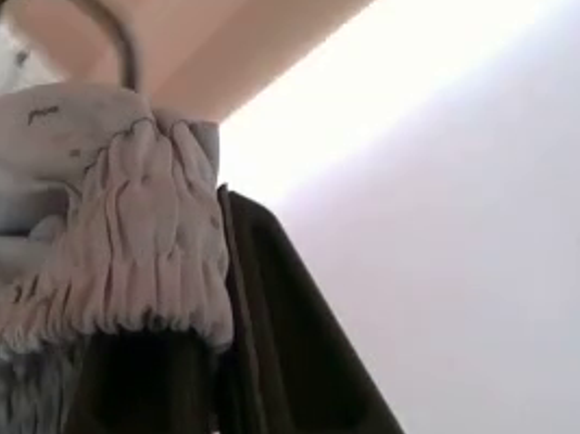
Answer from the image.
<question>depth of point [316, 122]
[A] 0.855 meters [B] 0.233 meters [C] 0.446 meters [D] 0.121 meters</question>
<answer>A</answer>
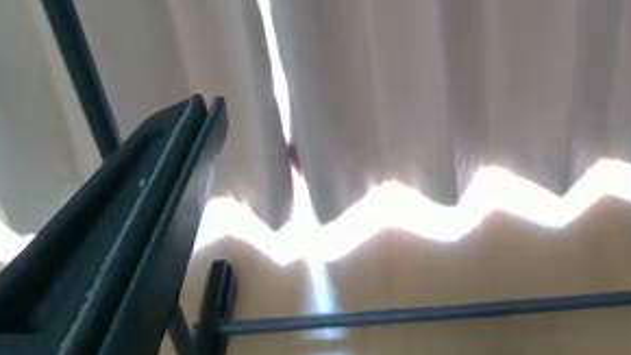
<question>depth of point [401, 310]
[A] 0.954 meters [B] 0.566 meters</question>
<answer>A</answer>
